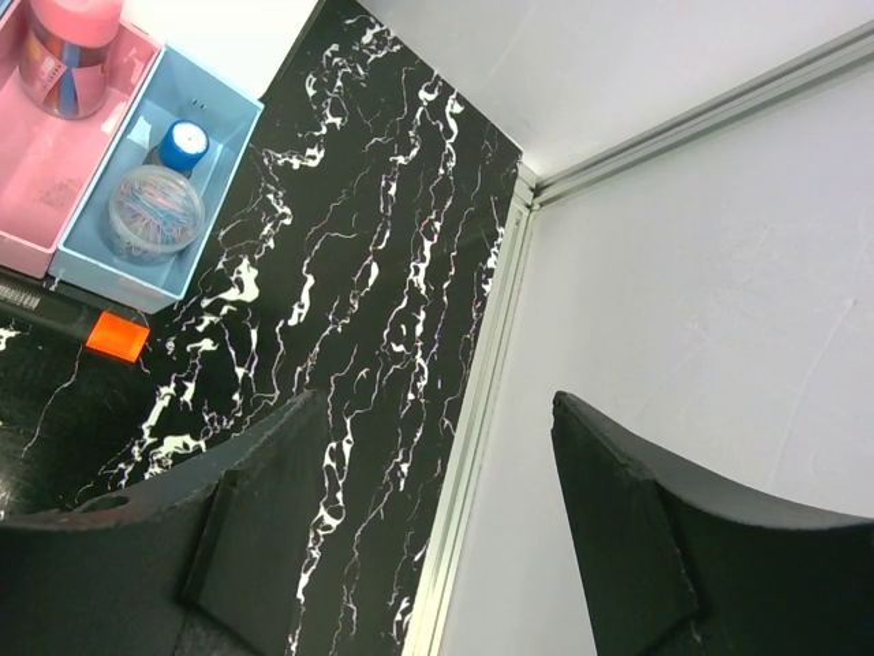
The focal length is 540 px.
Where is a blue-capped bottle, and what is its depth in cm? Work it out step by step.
Location: (183, 146)
Opposite edges: (167, 167), (197, 124)
Size in the image = √((197 - 167)² + (167 - 124)²) = 52 px
Actual size ≈ 3.9 cm
Depth = focal length · actual size / size in the image = 540 · 3.9 / 52 = 40.5 cm
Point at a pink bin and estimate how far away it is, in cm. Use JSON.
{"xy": [49, 156], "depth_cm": 37.4}
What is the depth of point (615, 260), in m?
0.62
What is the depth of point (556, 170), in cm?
74.3
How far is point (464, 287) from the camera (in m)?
0.61
